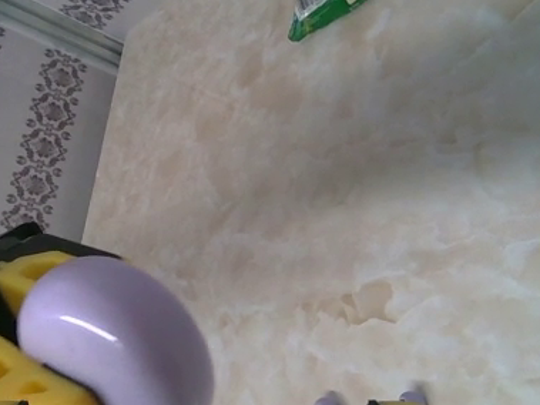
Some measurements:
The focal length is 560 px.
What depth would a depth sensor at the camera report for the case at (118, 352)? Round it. The case at (118, 352) sits about 0.11 meters away.
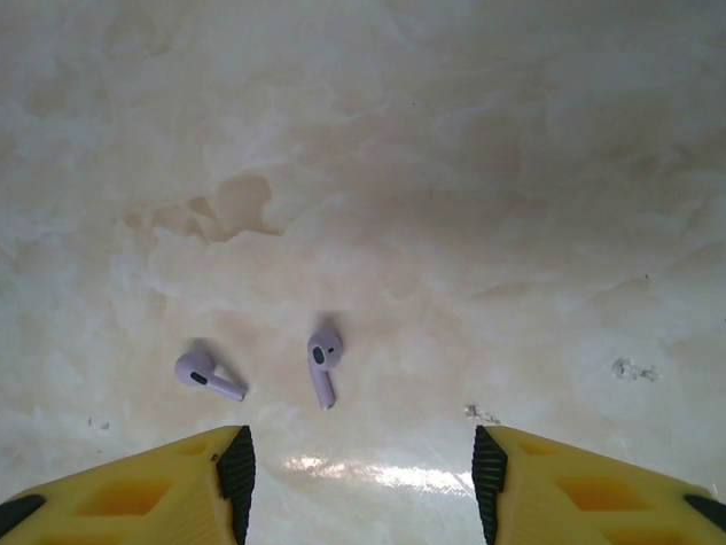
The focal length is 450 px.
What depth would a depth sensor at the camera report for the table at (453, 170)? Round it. The table at (453, 170) sits about 0.16 meters away.
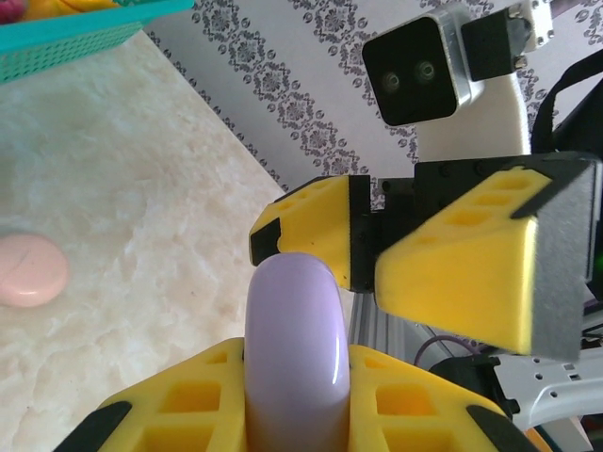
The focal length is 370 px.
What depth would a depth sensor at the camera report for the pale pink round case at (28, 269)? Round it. The pale pink round case at (28, 269) sits about 0.23 meters away.
